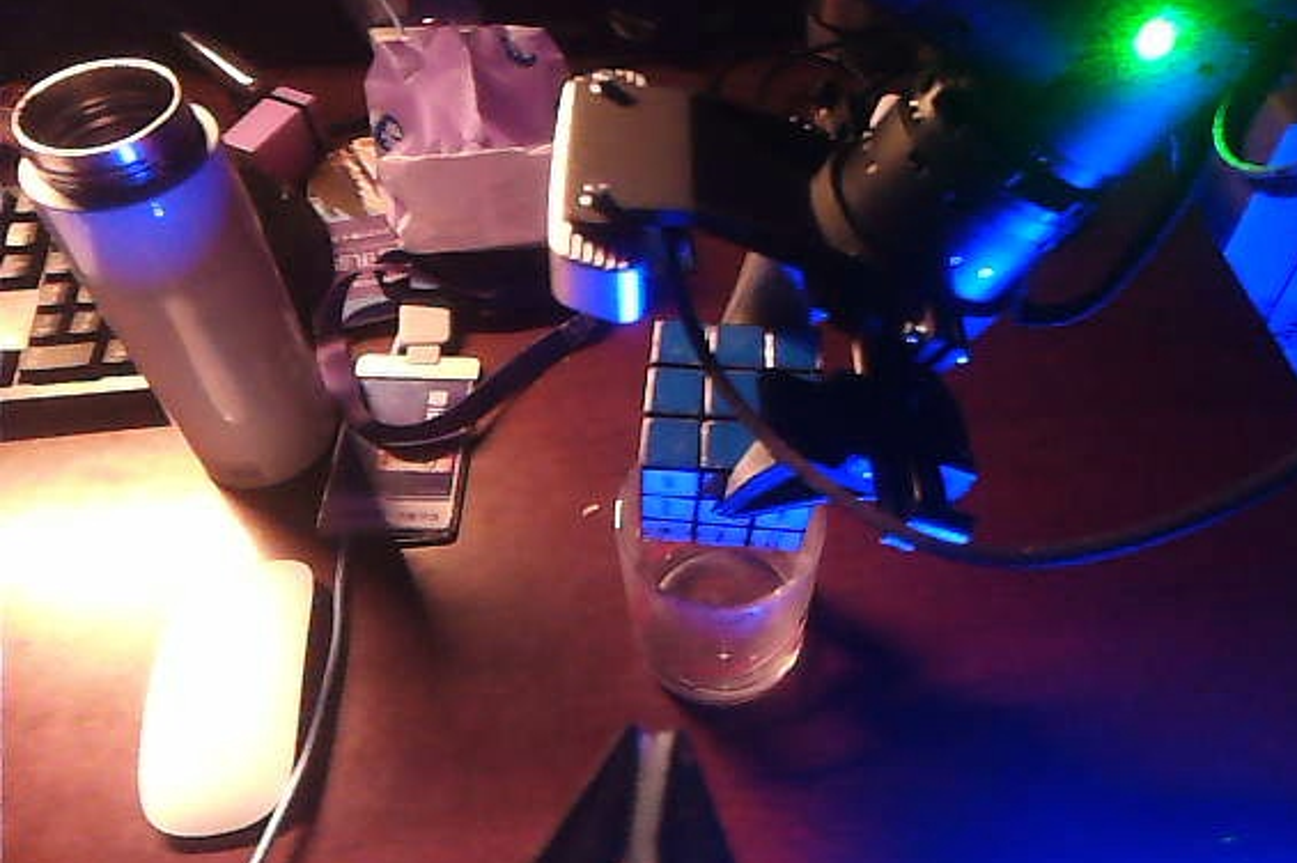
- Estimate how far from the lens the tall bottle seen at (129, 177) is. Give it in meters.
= 0.362
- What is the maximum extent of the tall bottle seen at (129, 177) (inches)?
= 7.9
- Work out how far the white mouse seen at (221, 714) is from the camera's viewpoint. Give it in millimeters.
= 411
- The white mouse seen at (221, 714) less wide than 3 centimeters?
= No
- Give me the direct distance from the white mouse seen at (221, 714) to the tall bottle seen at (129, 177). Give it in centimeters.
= 21.0
